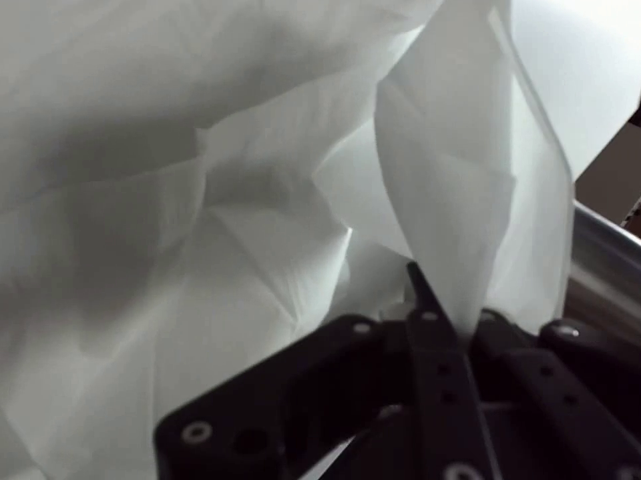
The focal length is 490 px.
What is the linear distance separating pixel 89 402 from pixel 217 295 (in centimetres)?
6.3

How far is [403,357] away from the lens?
120mm

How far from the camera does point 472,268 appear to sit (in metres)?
0.143

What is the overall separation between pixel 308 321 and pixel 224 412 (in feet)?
0.574

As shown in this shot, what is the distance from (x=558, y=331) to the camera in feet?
0.385

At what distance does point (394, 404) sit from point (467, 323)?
2.8cm

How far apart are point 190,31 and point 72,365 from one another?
0.124 m

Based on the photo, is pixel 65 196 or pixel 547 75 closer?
pixel 65 196

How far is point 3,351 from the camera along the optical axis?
15.2 cm

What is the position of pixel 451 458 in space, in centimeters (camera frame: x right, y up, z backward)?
(1.9, -3.2, -7.1)

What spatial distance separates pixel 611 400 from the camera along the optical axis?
10.4 cm

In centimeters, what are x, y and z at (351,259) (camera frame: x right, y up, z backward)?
(2.0, -1.2, -31.8)

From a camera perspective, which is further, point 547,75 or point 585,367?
point 547,75

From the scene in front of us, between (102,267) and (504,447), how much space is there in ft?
0.451

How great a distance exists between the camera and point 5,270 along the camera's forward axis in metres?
0.145

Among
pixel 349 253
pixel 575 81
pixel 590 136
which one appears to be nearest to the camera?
pixel 349 253

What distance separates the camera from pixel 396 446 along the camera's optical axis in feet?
0.277

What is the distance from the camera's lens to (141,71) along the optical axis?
15.5 cm

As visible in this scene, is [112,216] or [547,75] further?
[547,75]

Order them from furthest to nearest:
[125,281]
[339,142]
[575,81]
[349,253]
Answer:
[575,81] → [349,253] → [339,142] → [125,281]

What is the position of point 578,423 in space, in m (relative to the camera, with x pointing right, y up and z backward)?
(0.043, -0.031, -0.079)

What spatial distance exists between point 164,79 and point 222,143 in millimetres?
32

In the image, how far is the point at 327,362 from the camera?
0.348 feet
